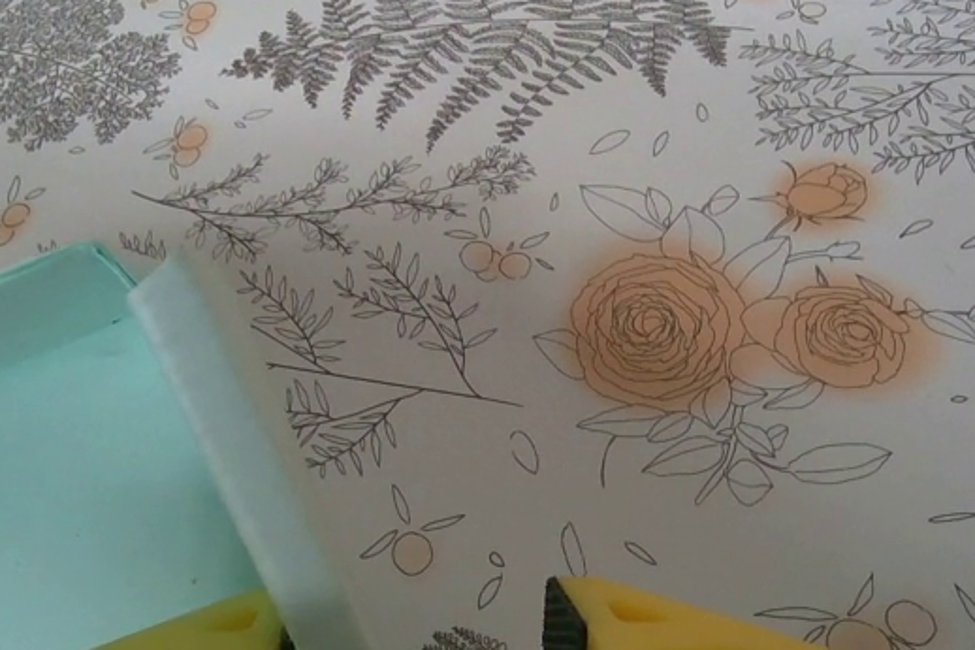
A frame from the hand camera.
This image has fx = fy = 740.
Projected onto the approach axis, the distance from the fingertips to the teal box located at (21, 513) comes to 7.8 centimeters.
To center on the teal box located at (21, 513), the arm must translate left.
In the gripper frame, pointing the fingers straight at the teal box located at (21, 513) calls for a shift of 10.2 centimeters to the left and 4.7 centimeters down.
